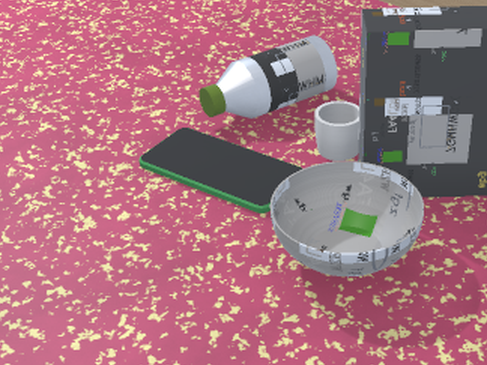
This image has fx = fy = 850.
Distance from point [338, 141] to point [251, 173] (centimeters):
8.5
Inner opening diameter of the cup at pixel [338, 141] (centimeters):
3.8
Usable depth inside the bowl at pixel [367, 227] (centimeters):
4.5
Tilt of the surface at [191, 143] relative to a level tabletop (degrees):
0
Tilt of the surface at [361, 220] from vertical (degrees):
56
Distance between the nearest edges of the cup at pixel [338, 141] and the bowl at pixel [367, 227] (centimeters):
6.8
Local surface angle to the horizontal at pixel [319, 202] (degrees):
49
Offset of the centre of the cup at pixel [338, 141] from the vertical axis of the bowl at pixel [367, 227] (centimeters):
15.0
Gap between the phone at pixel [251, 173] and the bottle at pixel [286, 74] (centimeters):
1.8
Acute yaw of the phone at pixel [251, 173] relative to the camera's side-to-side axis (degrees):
36
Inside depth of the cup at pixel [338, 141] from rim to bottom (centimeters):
3.7
